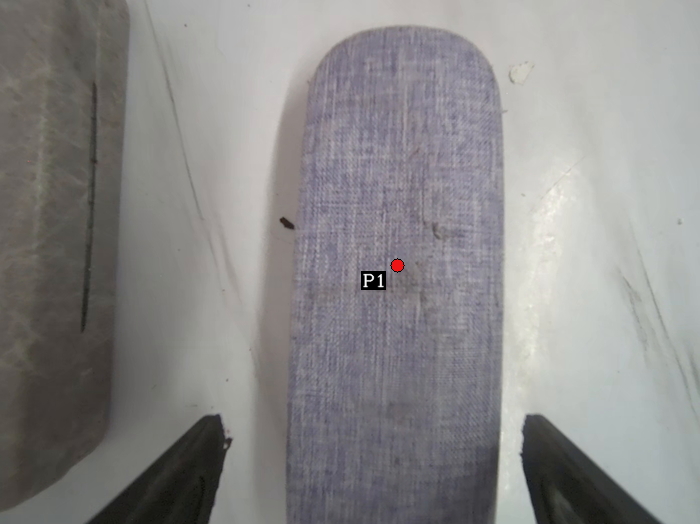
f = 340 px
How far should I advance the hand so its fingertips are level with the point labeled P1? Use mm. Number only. 14
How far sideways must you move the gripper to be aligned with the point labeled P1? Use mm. 6 right
